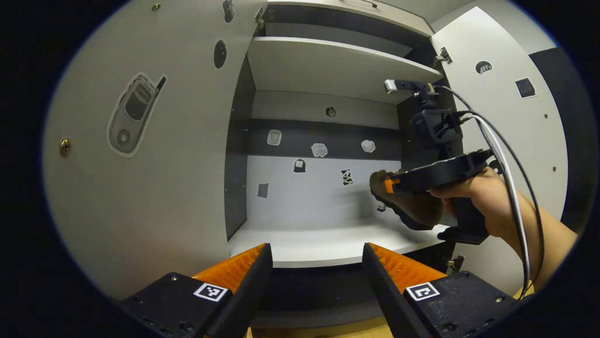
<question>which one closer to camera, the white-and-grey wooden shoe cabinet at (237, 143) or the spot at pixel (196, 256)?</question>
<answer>Of the white-and-grey wooden shoe cabinet at (237, 143) and the spot at pixel (196, 256), the camera is closer to the spot at pixel (196, 256).</answer>
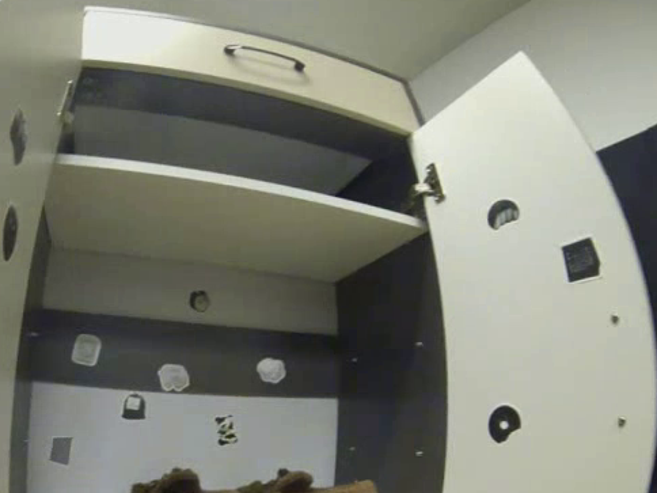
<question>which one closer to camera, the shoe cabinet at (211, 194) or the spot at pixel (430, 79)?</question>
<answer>Of the shoe cabinet at (211, 194) and the spot at pixel (430, 79), the camera is closer to the shoe cabinet at (211, 194).</answer>
